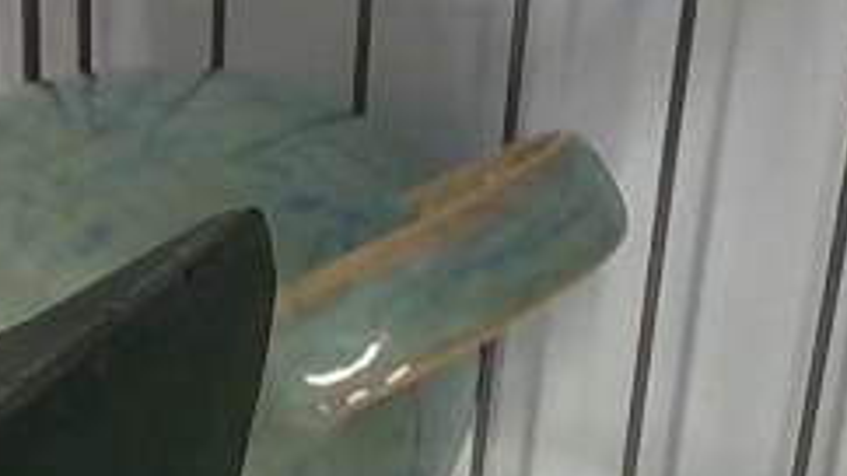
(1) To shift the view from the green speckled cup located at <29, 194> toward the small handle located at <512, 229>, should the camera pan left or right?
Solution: Right.
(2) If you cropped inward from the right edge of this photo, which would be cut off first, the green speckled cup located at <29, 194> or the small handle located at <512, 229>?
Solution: The small handle.
